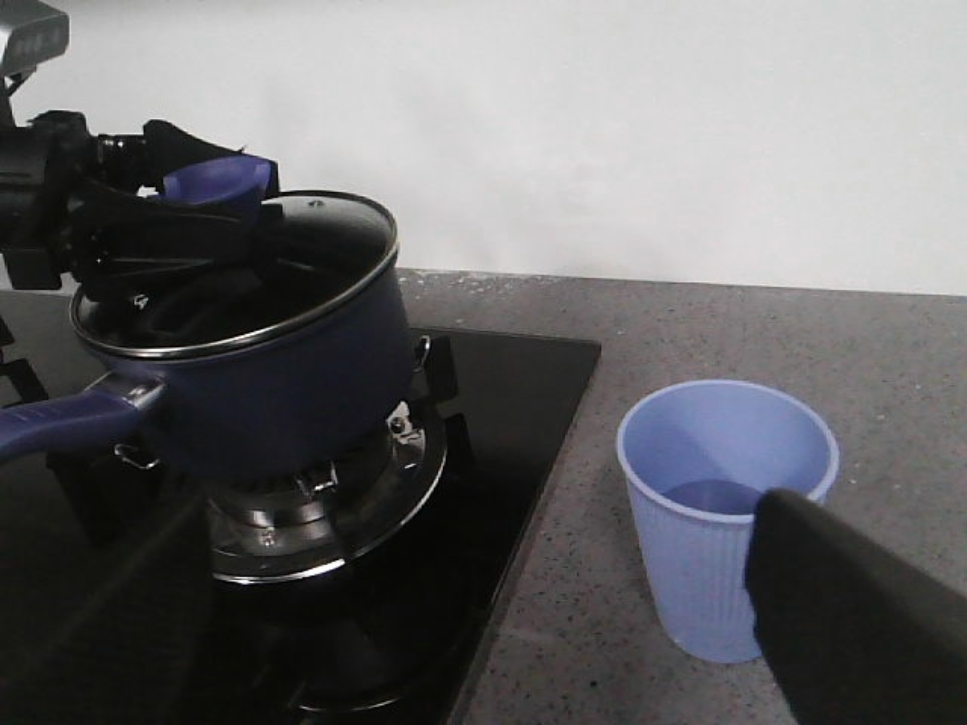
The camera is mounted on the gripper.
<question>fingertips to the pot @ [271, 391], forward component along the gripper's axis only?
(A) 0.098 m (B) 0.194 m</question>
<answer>(B)</answer>
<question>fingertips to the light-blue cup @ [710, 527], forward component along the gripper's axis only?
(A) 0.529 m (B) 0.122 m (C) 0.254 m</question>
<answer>(B)</answer>
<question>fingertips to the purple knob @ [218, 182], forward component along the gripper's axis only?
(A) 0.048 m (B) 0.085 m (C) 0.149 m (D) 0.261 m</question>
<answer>(D)</answer>
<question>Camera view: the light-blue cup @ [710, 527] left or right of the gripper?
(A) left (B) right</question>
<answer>(B)</answer>
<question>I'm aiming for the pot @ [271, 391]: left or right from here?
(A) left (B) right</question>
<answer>(A)</answer>
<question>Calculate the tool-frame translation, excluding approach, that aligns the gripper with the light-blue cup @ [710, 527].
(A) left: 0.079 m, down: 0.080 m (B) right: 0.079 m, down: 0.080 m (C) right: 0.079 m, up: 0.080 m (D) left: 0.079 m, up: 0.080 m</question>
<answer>(B)</answer>
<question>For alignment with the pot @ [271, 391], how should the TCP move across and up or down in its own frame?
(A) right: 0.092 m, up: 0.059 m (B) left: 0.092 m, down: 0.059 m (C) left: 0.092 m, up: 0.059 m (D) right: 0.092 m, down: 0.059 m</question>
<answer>(B)</answer>
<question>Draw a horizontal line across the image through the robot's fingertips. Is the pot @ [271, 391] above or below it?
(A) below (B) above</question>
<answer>(B)</answer>
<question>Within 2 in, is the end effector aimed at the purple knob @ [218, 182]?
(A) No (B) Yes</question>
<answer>(A)</answer>
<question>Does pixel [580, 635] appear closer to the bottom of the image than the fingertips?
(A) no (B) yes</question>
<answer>(B)</answer>
